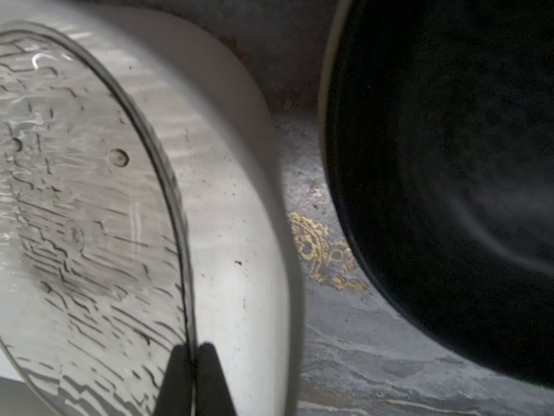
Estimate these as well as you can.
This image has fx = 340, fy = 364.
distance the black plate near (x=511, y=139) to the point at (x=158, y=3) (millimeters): 117
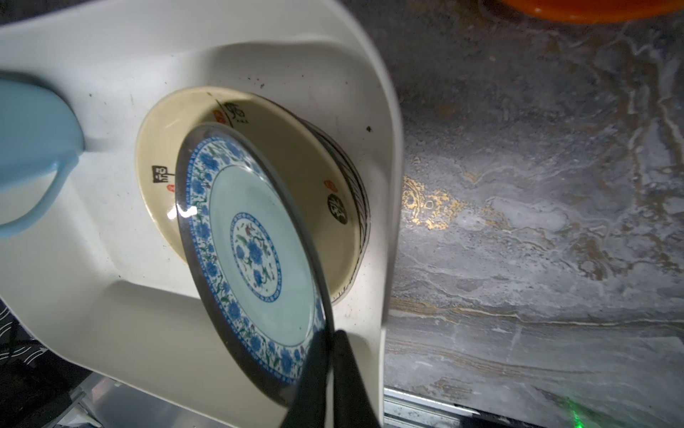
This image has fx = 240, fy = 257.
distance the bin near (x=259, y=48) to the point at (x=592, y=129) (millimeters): 179
